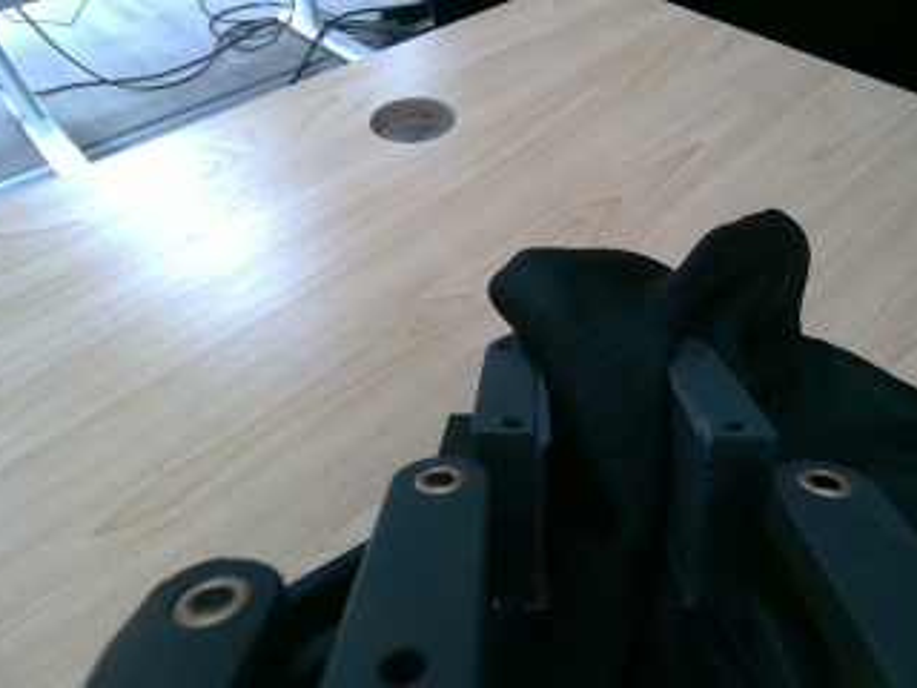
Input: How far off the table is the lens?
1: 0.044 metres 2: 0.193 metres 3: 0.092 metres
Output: 2
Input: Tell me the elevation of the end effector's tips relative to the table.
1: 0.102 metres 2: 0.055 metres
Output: 1
